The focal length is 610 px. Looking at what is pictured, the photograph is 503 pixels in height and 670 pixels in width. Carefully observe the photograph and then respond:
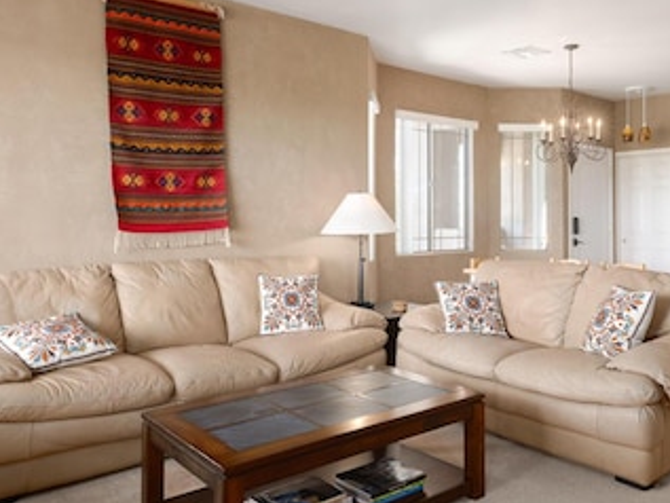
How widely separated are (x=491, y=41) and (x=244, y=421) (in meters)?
3.89

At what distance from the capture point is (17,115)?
11.5ft

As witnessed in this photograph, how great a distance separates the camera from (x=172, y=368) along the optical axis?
3.03 m

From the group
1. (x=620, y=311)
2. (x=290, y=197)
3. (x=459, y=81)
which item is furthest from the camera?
(x=459, y=81)

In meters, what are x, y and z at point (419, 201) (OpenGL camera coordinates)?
(0.87, 0.50, -6.02)

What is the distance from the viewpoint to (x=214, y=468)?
6.26 ft

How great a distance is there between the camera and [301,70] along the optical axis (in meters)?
4.57

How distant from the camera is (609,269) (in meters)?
3.45

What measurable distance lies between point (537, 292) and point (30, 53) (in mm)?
3208

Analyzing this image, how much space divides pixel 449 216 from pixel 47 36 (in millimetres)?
3973

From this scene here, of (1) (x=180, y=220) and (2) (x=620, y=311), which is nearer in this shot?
(2) (x=620, y=311)

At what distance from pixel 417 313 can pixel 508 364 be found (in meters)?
0.91

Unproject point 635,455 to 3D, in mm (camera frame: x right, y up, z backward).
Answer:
(1268, -854, -2486)

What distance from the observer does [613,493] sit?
2.49 m

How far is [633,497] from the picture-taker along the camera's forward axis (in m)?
2.45

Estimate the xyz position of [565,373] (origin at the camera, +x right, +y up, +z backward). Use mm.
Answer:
(1057, -550, -2710)

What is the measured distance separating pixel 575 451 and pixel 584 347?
0.63 metres

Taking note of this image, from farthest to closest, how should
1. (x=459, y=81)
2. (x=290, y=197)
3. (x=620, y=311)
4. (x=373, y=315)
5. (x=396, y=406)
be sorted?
(x=459, y=81)
(x=290, y=197)
(x=373, y=315)
(x=620, y=311)
(x=396, y=406)

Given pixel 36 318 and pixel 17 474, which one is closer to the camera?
pixel 17 474

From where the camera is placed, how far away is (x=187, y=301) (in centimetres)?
370

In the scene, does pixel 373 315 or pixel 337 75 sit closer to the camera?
pixel 373 315

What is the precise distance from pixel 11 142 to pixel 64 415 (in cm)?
164

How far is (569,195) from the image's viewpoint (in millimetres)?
6696
